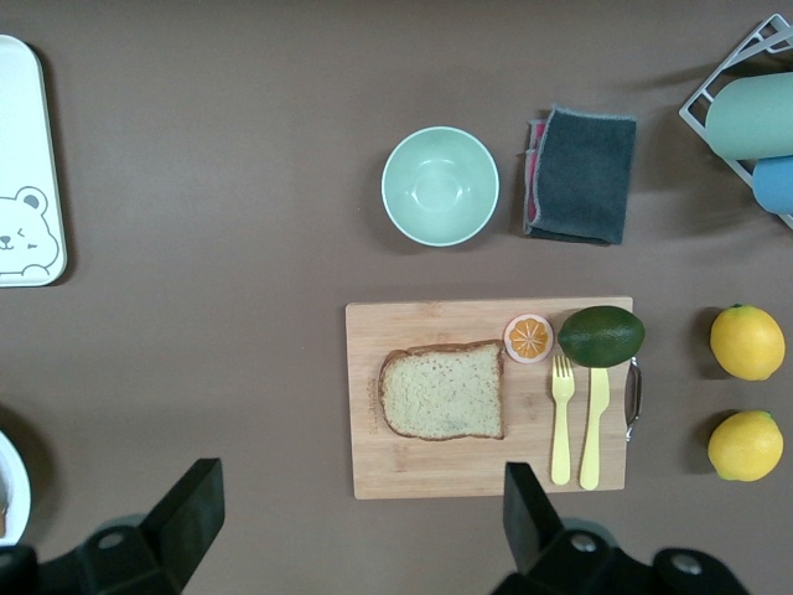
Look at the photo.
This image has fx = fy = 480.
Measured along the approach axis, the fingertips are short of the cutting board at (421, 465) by 39.3 centimetres.
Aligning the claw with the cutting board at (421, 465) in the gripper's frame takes 4.1 centimetres right and 18.6 centimetres down.
